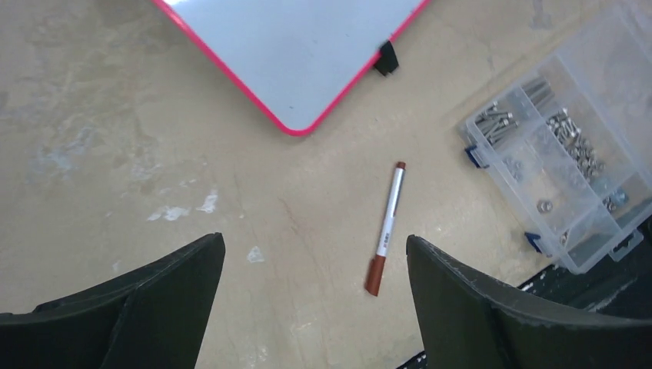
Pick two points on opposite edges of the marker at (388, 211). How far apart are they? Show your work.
True size: about 14.1 cm
Edges: (370, 294), (400, 161)
Apparent size = sqrt((400 - 370)^2 + (294 - 161)^2) = 136 px
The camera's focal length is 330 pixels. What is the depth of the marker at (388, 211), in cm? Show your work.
Depth = focal length * true size / apparent size = 330 * 14.1 / 136 = 34.2 cm
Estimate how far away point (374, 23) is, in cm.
31.3
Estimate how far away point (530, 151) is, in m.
0.361
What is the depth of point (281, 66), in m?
0.284
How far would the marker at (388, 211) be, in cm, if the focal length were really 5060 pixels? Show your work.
Depth = focal length * true size / apparent size = 5060 * 14.1 / 136 = 524.6 cm
